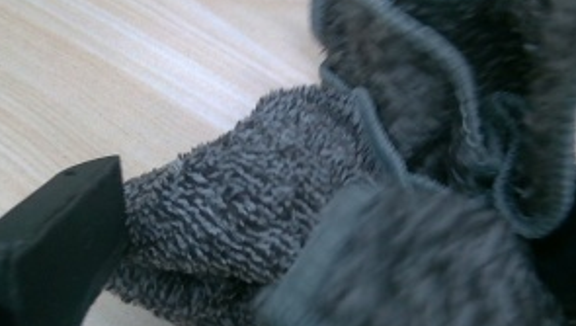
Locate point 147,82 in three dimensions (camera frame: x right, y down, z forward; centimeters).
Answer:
(-5.7, -3.3, 17.0)

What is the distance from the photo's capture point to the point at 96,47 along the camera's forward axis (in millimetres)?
176

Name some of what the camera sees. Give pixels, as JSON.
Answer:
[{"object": "bunched cloth", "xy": [358, 203]}]

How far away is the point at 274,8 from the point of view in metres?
0.192

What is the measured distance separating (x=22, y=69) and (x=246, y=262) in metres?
0.146

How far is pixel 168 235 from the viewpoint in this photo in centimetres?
8.4

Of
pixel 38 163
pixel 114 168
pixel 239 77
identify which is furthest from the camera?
pixel 239 77

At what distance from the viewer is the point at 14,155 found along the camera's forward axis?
0.152 metres

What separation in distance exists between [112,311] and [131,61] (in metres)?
0.099

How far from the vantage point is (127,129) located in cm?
16.0

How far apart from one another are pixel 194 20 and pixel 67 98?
63 mm

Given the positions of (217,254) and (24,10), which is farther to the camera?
(24,10)

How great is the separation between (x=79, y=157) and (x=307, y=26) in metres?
0.110

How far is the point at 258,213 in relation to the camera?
0.081 m

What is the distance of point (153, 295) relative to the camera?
0.307ft

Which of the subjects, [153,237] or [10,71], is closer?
[153,237]

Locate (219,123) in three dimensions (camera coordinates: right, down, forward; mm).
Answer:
(-26, -15, 163)

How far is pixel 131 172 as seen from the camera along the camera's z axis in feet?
0.499
